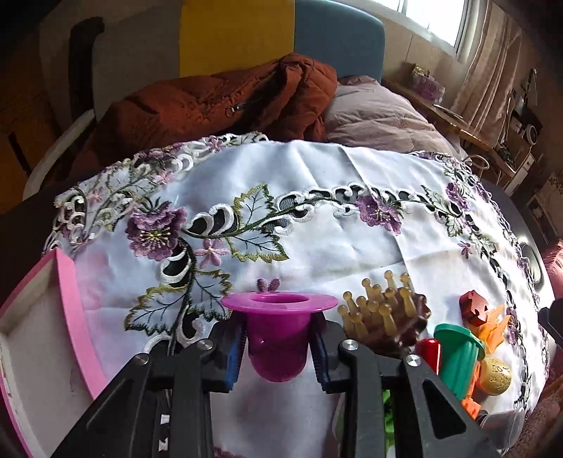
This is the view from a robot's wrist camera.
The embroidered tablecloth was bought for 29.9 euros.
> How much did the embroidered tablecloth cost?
29.9 euros
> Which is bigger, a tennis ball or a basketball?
A basketball
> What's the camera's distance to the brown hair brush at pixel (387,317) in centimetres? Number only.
10.4
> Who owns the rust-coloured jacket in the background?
I can't tell from the photo who owns that jacket.
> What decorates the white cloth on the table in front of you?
It is decorated with purple flowers and green leaves on curling vines.
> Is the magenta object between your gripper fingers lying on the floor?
No, your gripper is holding it.
